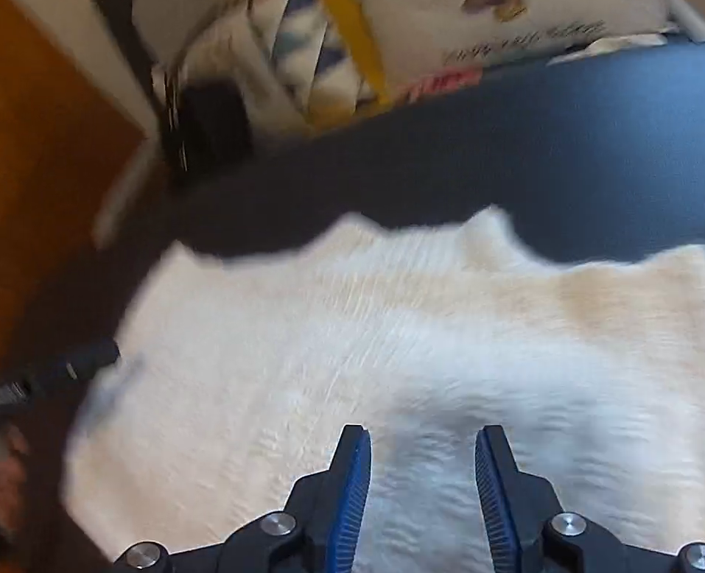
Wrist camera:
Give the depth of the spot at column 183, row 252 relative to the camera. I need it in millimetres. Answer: 479 mm
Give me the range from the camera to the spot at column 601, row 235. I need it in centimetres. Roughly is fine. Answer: 22 cm
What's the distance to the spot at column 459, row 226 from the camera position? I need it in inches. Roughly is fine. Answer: 11 in
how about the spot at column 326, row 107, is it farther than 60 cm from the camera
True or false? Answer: true
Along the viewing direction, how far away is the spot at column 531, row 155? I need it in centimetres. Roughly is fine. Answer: 28 cm
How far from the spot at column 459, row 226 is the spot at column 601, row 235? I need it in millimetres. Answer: 90 mm
